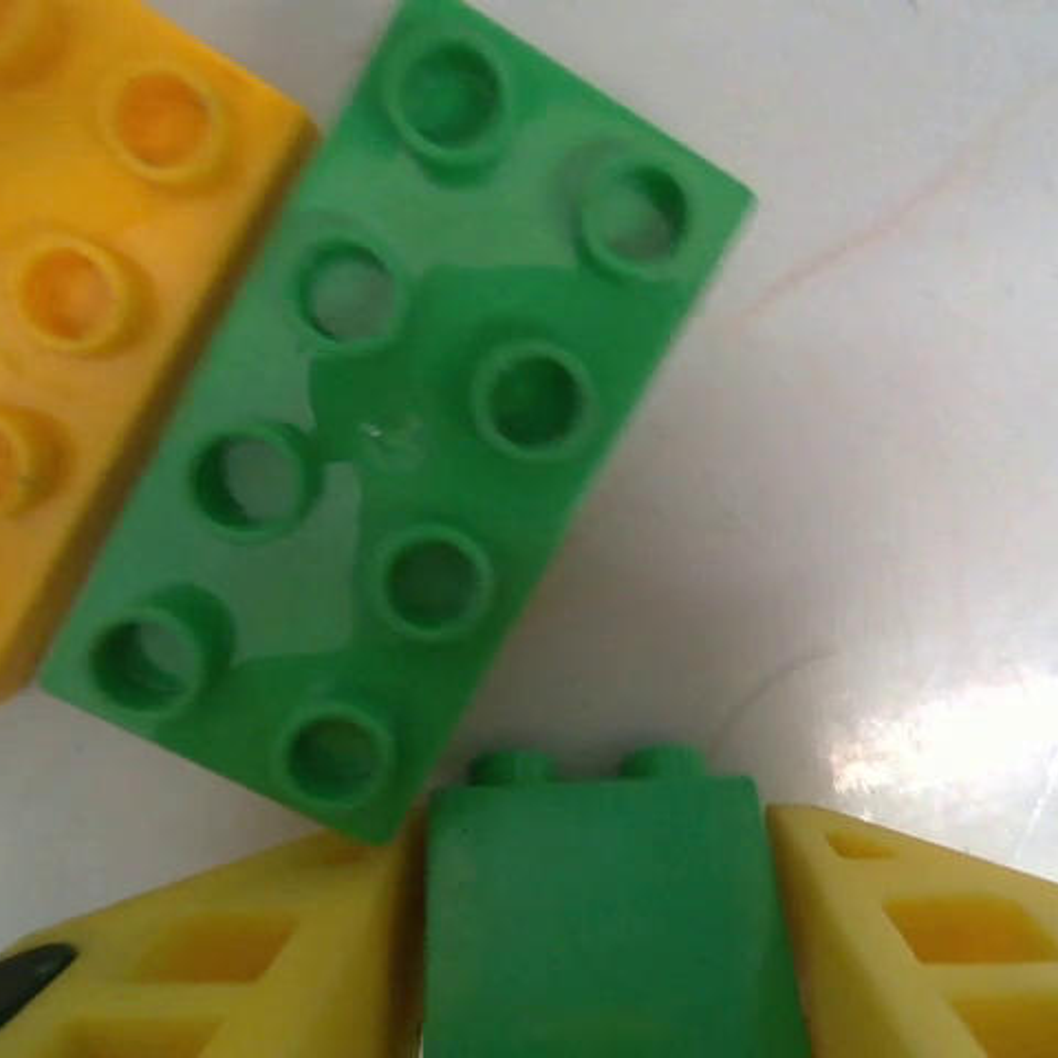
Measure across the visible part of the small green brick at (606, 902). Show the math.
True size ≈ 3.2 cm
Edges: (426, 902), (781, 902)
Apparent size = 781 - 426 = 355 px
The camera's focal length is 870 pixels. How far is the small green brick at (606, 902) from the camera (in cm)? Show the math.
Distance from the camera = focal length * true size / apparent size = 870 * 3.2 / 355 = 7.8 cm
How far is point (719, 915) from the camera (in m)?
0.078
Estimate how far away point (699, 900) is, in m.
0.078
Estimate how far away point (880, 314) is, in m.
0.092
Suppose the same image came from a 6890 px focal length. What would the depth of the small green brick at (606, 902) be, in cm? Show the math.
Distance from the camera = focal length * true size / apparent size = 6890 * 3.2 / 355 = 62.1 cm
